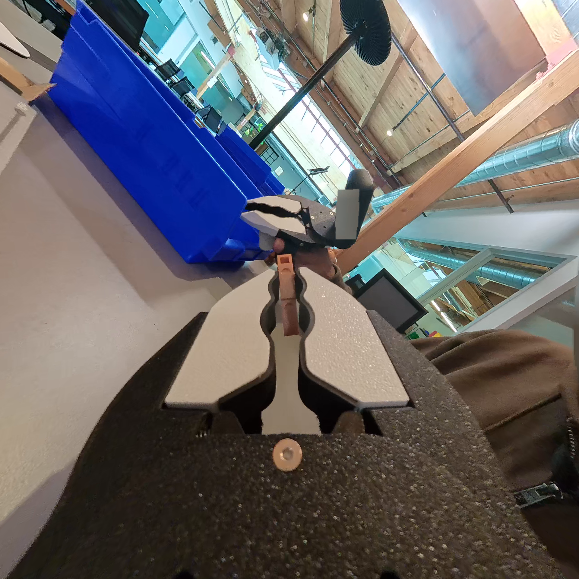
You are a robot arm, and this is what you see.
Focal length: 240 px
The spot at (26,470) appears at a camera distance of 3.5 inches.
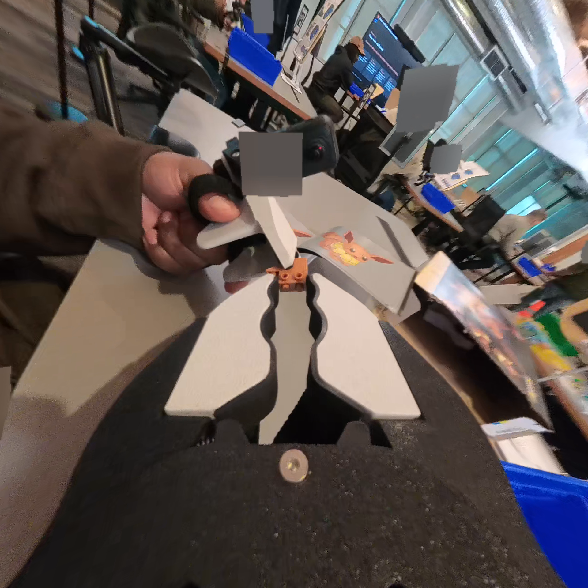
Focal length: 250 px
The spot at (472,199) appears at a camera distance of 164.5 inches.
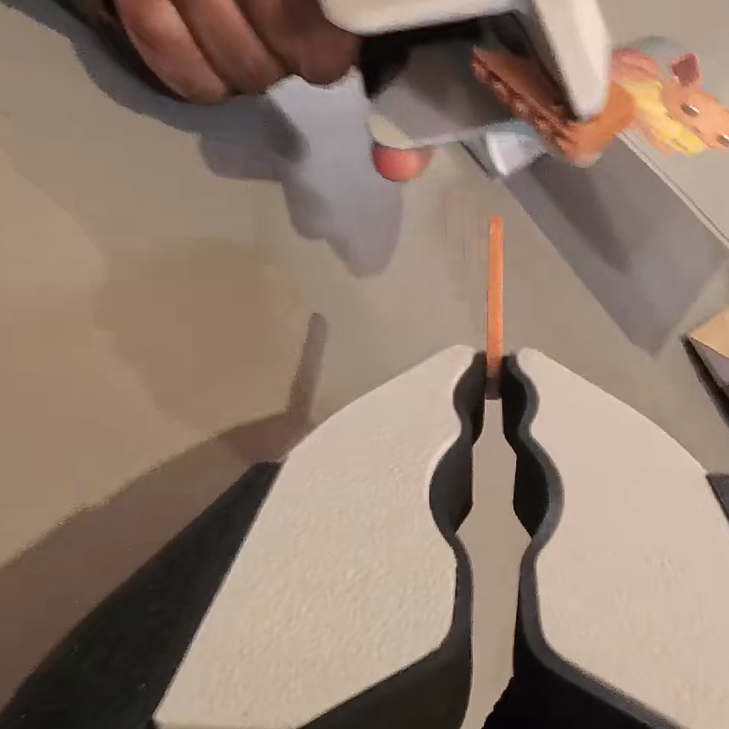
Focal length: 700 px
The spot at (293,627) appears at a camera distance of 2.9 inches.
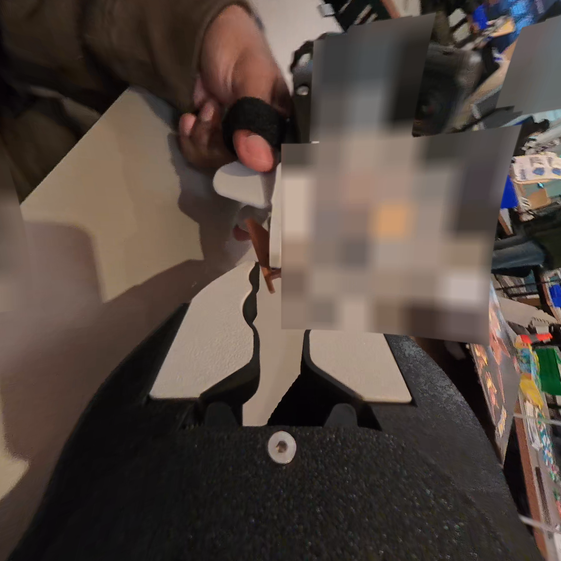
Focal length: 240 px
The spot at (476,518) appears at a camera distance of 1.6 inches.
